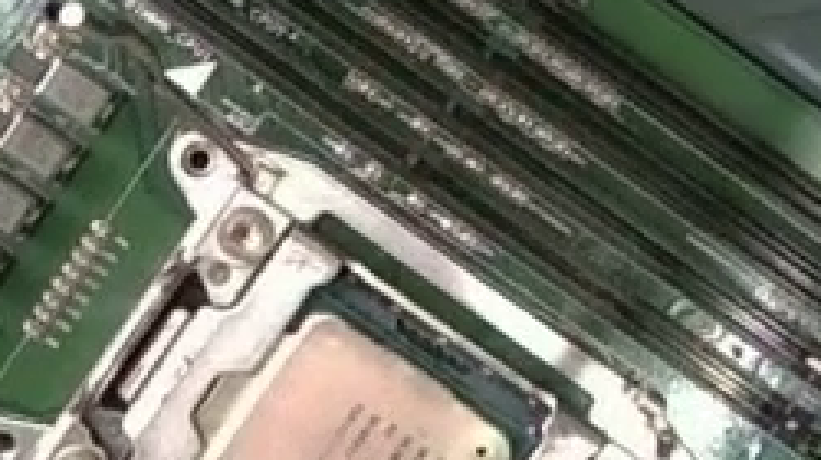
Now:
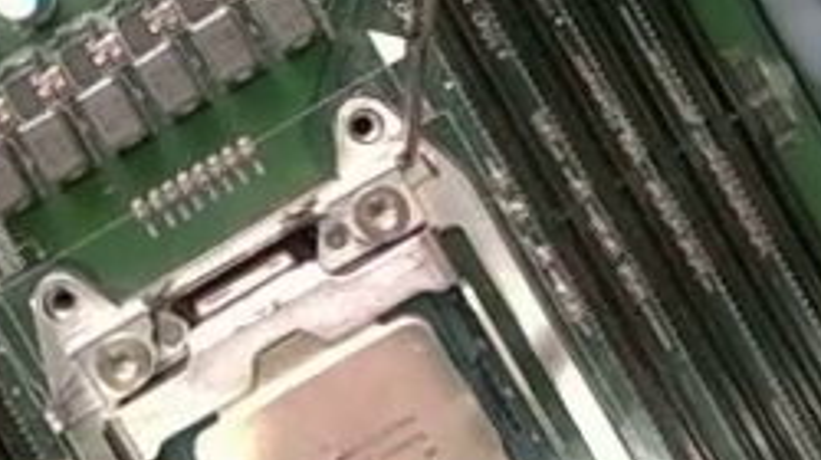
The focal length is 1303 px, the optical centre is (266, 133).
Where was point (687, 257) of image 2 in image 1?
[547, 144]
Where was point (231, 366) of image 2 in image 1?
[174, 434]
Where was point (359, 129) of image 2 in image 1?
[197, 165]
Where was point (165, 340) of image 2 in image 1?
[107, 436]
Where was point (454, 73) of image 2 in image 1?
[257, 76]
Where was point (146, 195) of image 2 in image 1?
[32, 313]
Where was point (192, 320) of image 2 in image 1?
[121, 408]
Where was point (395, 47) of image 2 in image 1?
[194, 76]
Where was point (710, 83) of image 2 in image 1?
out of view
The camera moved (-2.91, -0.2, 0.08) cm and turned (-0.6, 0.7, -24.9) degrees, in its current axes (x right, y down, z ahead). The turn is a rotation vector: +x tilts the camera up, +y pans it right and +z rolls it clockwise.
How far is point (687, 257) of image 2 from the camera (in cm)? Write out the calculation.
Same point in image 1: (547, 144)
Lens distortion: small
Corrected for the turn = (547, 144) rotated by (0.6, -0.7, 24.9) degrees = (503, 244)
Disparity in x = 503 - 687 = -184 px
Pixels from centre = 503 - 266 = 237 px
Depth = (focal length * move right - pixels from centre * move ahead) / disparity = (1303 * (-2.91) - 237 * 0.08) / (-184) = (-3791.73 - 18.96) / (-184) = -3810.69 / (-184) = 20.7 cm
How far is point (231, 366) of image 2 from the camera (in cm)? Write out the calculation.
Same point in image 1: (174, 434)
Lens distortion: small
Corrected for the turn = (174, 434) rotated by (0.6, -0.7, 24.9) degrees = (43, 351)
Disparity in x = 43 - 231 = -188 px
Pixels from centre = 43 - 266 = -223 px
Depth = (focal length * move right - pixels from centre * move ahead) / disparity = (1303 * (-2.91) - (-223) * 0.08) / (-188) = (-3791.73 - (-17.84)) / (-188) = -3773.89 / (-188) = 20.1 cm
